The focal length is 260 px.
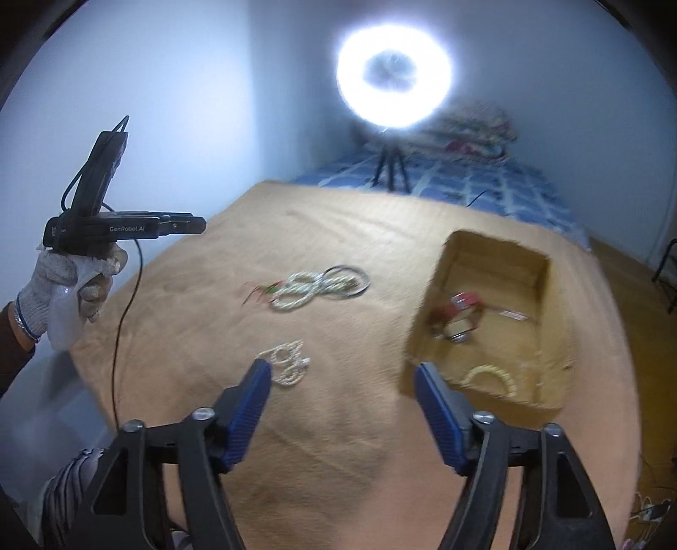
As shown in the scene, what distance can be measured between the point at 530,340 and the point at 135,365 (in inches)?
21.65

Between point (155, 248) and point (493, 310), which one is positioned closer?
point (493, 310)

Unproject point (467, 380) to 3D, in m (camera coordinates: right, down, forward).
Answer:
(0.131, 0.088, 0.235)

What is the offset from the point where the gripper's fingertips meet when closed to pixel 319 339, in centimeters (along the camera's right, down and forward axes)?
(-2.6, 1.7, 18.0)

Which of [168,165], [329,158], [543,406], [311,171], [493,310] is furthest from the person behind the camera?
[329,158]

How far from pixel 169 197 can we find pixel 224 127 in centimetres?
25.4

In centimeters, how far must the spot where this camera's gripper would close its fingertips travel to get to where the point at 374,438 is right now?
13.3

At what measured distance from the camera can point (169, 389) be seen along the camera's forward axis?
26.4 centimetres

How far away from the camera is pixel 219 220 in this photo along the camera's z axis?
608 mm

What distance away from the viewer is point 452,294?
339 millimetres

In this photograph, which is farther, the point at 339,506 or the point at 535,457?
the point at 339,506

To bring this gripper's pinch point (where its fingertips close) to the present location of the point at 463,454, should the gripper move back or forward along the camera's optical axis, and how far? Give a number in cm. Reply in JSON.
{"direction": "back", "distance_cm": 7.0}

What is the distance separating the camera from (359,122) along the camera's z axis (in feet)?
3.441

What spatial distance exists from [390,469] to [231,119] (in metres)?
0.834

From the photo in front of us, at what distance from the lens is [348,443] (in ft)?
0.700

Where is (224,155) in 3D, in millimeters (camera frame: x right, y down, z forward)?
(-324, -392, 610)

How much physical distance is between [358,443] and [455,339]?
0.522ft

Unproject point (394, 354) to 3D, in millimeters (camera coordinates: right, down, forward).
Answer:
(61, 68, 284)

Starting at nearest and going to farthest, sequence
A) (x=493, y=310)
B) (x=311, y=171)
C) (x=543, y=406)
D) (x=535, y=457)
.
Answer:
(x=535, y=457), (x=543, y=406), (x=493, y=310), (x=311, y=171)

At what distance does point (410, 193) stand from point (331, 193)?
0.743 feet

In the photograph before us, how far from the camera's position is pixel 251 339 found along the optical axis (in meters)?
0.317

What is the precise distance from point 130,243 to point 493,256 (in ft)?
2.404

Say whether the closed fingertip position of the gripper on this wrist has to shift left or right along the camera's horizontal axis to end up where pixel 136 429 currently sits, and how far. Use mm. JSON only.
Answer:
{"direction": "left", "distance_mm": 67}

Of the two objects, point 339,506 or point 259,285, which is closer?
point 339,506

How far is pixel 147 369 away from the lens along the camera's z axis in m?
0.285

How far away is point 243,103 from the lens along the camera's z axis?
57.5cm

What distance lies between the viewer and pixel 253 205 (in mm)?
648
